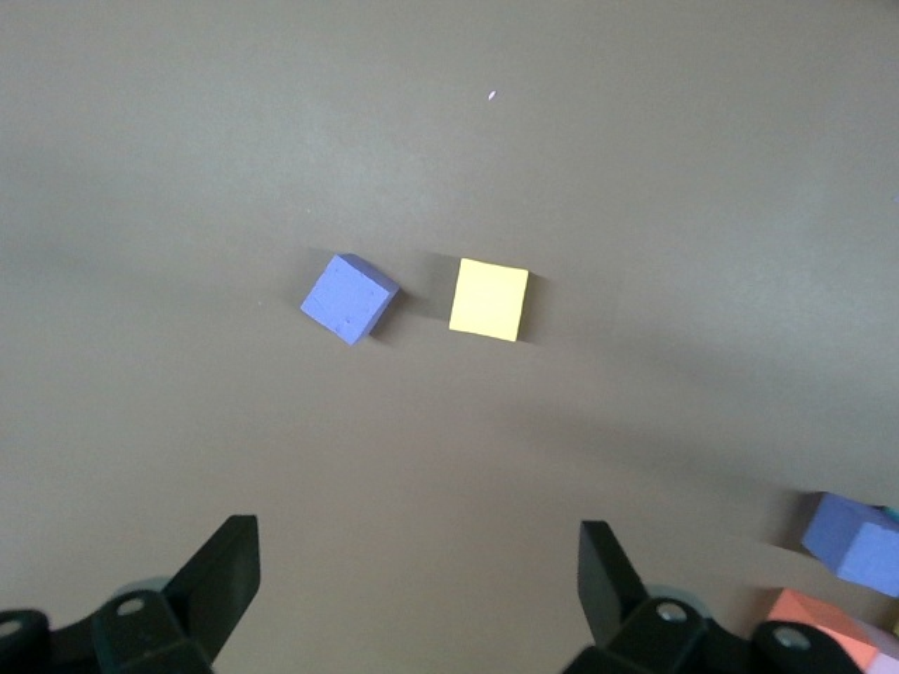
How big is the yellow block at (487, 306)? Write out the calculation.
True size ~ 6.2 cm
Edges: (482, 334), (495, 265)
Size in the image = sqrt((495 - 482)**2 + (334 - 265)**2) = 70 px
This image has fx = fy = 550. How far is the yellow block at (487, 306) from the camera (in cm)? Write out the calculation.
Distance from the camera = focal length * true size / size in the image = 550 * 6.2 / 70 = 48.7 cm
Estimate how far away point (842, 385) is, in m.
0.523
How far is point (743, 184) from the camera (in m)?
0.501
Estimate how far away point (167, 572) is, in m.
0.621
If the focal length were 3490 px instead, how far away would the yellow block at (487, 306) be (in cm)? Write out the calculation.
Distance from the camera = focal length * true size / size in the image = 3490 * 6.2 / 70 = 309.1 cm
